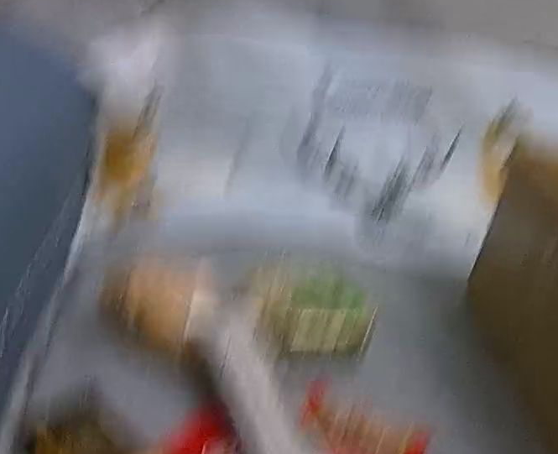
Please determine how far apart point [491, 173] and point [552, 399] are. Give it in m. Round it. Straight line: 0.38 meters.
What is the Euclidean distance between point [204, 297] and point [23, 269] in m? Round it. Looks like 0.11 meters.
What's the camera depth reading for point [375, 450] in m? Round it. Depth: 0.28 meters.
